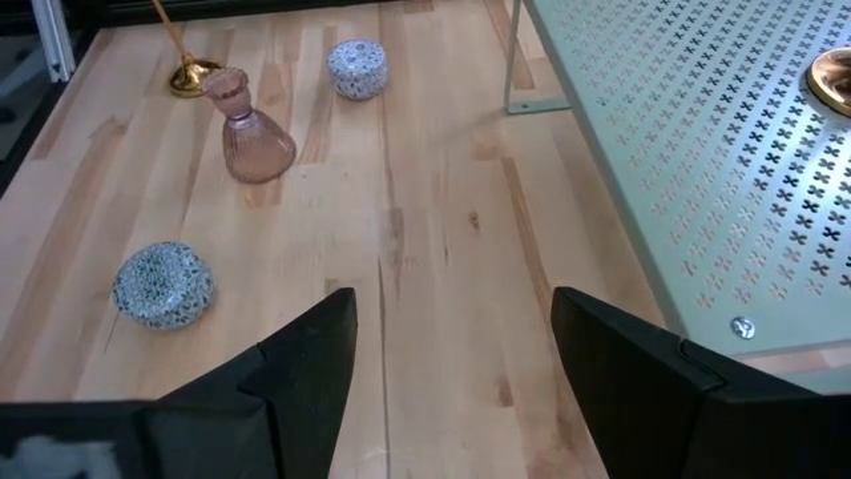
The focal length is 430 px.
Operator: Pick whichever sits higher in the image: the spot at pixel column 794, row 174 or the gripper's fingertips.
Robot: In the image, the spot at pixel column 794, row 174 appears higher than the gripper's fingertips.
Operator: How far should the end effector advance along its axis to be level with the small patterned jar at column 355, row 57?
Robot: Around 38.5 centimetres to go.
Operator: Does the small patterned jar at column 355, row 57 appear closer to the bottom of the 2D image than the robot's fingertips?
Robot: No.
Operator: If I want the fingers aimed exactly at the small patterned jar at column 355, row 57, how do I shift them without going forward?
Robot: 8.2 centimetres left and 7.4 centimetres up to line up with the small patterned jar at column 355, row 57.
